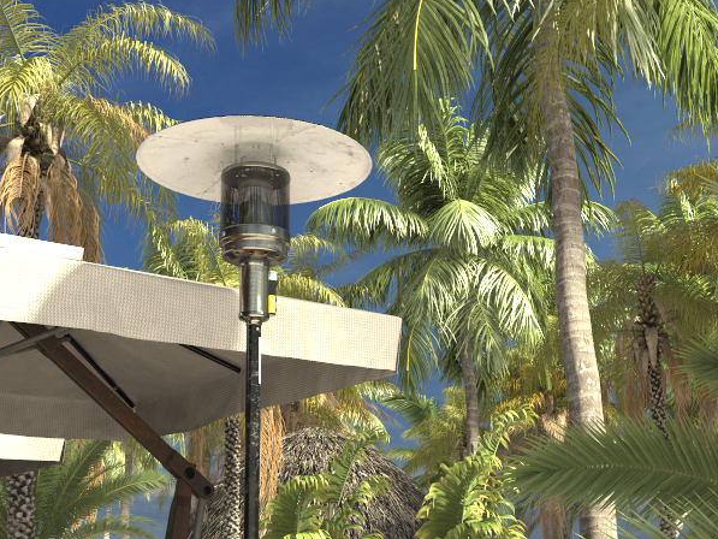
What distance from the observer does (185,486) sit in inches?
182

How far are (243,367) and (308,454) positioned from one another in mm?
18212

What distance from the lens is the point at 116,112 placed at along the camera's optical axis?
1745 cm

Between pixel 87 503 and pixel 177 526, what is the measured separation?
45.3 feet

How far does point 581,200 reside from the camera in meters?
14.4

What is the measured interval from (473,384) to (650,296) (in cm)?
944

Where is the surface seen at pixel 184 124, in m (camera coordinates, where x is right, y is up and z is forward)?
(-0.48, 0.40, 2.99)

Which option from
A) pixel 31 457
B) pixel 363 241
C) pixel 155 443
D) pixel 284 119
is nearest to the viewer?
pixel 284 119

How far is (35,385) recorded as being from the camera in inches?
215

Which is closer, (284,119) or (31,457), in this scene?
(284,119)

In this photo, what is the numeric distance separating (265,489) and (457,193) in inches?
488

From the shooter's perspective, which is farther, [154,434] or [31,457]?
[31,457]

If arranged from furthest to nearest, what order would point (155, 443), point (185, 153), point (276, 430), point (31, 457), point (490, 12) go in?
point (276, 430) > point (490, 12) > point (31, 457) > point (155, 443) > point (185, 153)

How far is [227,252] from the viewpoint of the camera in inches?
122

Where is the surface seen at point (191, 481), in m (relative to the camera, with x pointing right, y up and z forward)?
(-0.73, -0.92, 4.64)

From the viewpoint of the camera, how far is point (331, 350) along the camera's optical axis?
380 cm

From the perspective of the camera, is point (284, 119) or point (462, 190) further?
point (462, 190)

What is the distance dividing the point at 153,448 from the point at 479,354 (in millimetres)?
23383

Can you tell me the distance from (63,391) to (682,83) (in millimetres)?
11599

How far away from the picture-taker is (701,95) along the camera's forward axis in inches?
537

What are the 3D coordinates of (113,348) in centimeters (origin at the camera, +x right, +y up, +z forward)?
(-117, -38, 513)

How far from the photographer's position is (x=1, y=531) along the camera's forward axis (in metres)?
18.8

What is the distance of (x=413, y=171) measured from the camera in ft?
97.4
